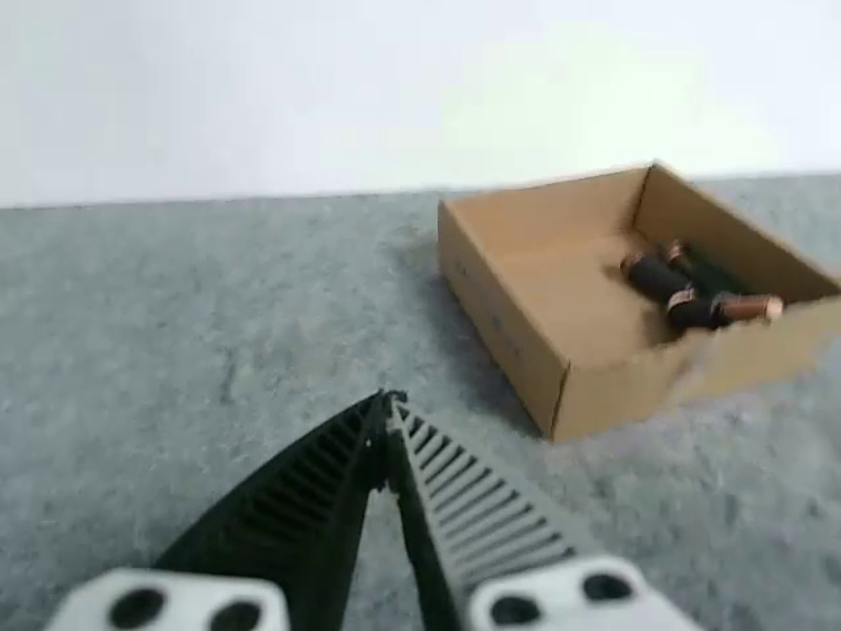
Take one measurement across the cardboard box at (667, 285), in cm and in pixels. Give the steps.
Real size ~ 16.3 cm
Opposite edges: (476, 327), (803, 256)
Size in the image = sqrt((803 - 476)**2 + (327 - 256)**2) = 335 px
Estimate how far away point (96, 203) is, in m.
0.467
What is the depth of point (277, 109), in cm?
42.9
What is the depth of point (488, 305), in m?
0.301
